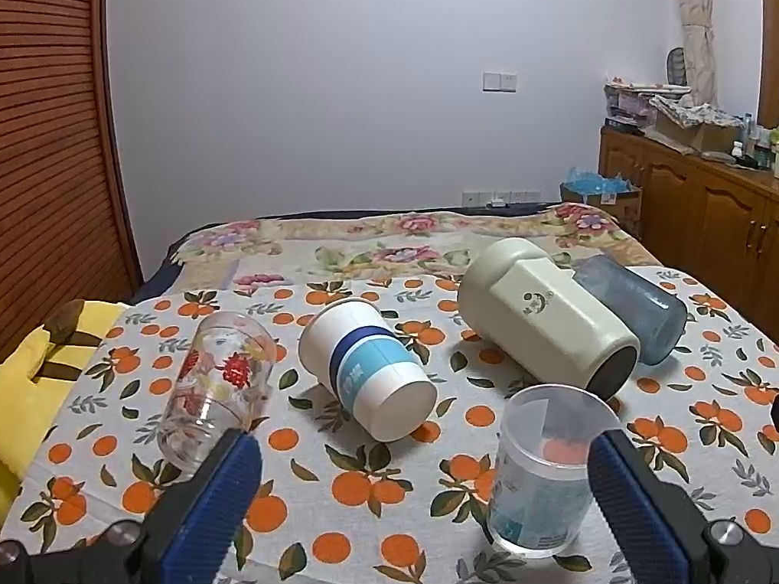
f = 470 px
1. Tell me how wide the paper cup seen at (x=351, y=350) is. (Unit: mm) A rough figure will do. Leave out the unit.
55
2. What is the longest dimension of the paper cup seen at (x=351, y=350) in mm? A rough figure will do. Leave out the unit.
101
